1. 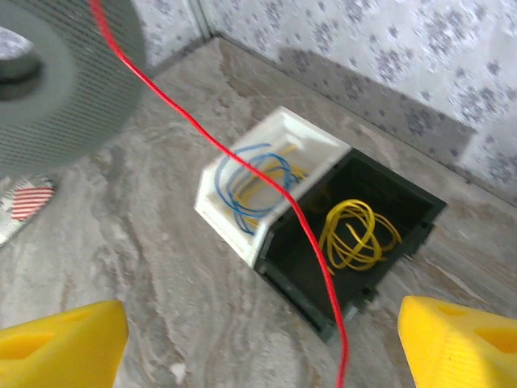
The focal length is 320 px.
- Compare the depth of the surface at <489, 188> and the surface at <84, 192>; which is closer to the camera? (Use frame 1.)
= surface at <489, 188>
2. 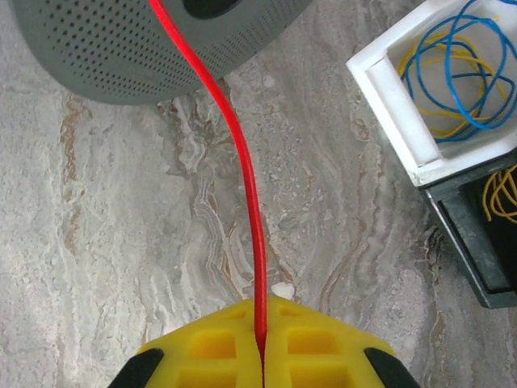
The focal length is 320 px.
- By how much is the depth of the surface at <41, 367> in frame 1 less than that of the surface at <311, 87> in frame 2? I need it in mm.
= 221
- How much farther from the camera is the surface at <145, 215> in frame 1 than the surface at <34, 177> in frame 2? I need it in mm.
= 260
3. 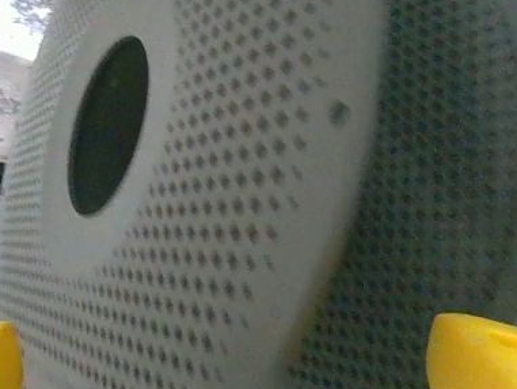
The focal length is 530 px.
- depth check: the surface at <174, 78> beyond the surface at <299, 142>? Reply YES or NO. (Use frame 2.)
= NO
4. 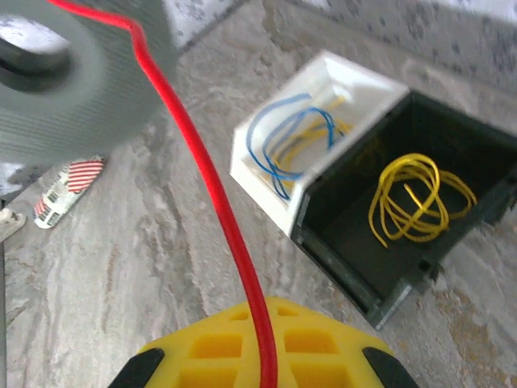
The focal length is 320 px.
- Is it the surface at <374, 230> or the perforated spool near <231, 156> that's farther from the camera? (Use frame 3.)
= surface at <374, 230>
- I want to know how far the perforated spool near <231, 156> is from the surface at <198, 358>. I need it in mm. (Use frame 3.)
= 35
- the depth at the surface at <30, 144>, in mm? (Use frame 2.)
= 229
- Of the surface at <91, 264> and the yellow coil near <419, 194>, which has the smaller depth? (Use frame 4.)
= yellow coil near <419, 194>
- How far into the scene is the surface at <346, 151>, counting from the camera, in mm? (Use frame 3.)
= 75
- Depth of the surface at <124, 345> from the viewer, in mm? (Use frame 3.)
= 114
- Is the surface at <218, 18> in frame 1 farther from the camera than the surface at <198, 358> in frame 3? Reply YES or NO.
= YES
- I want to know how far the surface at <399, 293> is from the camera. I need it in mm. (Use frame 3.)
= 139
